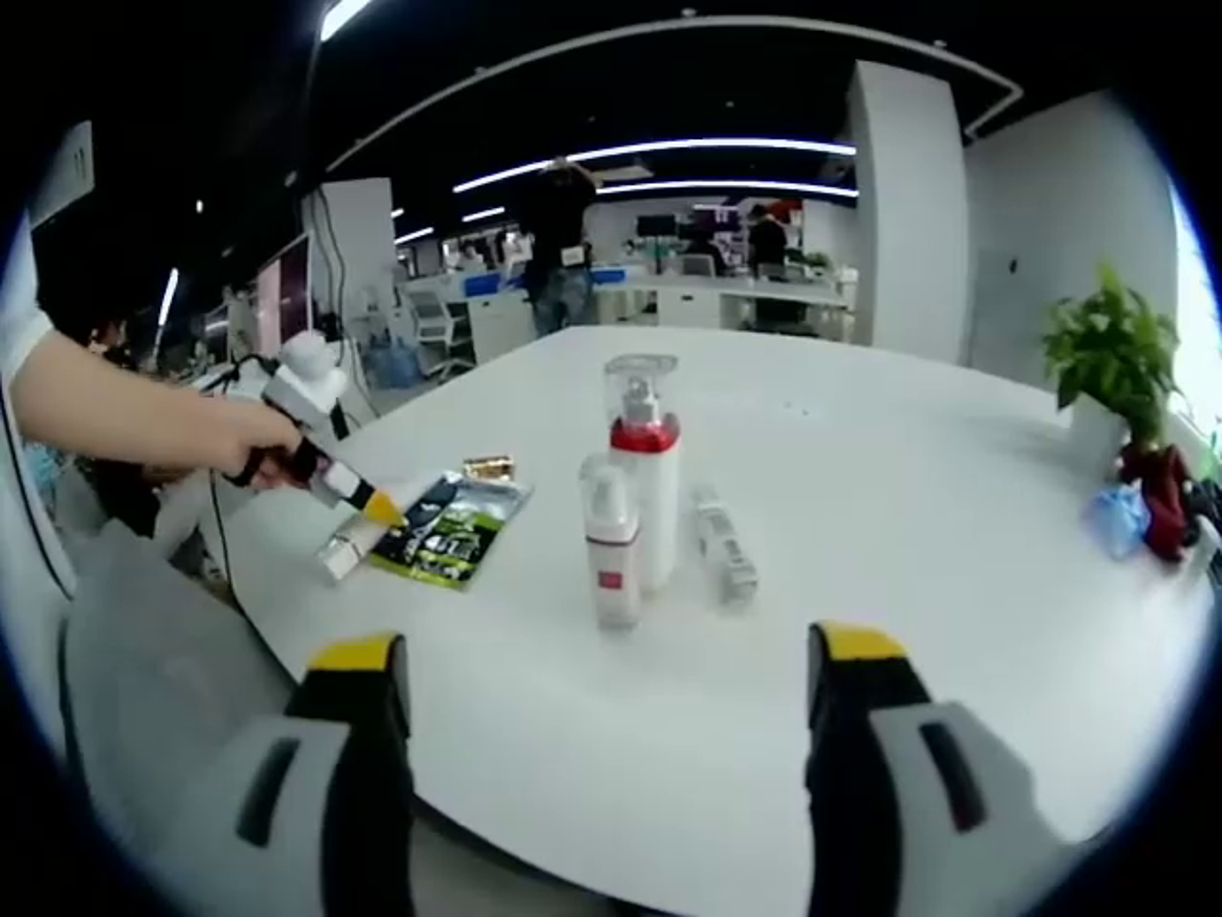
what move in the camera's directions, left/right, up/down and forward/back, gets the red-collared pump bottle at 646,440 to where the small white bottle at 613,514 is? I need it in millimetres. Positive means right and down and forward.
(-19, 40, -14)
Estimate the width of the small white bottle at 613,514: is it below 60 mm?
Yes
